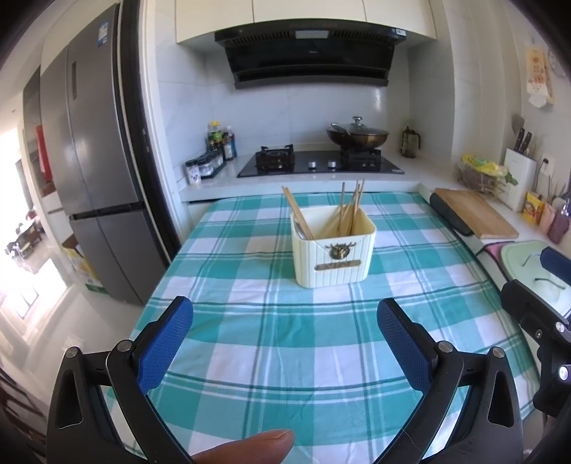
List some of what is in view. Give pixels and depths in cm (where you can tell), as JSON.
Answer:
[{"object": "wooden cutting board", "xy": [475, 212]}, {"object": "lidded wok", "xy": [357, 136], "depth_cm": 85.0}, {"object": "cream ribbed utensil holder", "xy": [334, 255], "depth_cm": 40.1}, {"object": "fridge", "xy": [96, 178]}, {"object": "teal-and-white checked tablecloth", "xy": [271, 339], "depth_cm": 35.5}]

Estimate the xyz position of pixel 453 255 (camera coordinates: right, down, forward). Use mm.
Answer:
(463, 53, 469)

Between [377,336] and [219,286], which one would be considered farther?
[219,286]

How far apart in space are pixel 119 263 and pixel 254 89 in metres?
1.33

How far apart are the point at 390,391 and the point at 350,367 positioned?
8.0 centimetres

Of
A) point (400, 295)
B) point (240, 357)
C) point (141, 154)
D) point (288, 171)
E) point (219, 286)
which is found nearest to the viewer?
point (240, 357)

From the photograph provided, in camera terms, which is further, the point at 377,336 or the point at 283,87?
the point at 283,87

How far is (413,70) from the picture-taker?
84.9 centimetres

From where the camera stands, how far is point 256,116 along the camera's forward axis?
118.0 centimetres

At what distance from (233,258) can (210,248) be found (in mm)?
91

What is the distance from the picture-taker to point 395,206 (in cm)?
71.1

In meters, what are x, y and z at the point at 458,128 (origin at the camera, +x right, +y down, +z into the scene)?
(0.796, -0.490, 0.675)

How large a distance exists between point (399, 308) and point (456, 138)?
1.07 m

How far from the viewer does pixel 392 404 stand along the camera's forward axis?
0.23 m

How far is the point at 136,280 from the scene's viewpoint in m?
1.14

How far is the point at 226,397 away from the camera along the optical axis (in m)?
0.26

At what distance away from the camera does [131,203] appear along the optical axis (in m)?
0.85

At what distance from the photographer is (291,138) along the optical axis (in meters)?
1.25
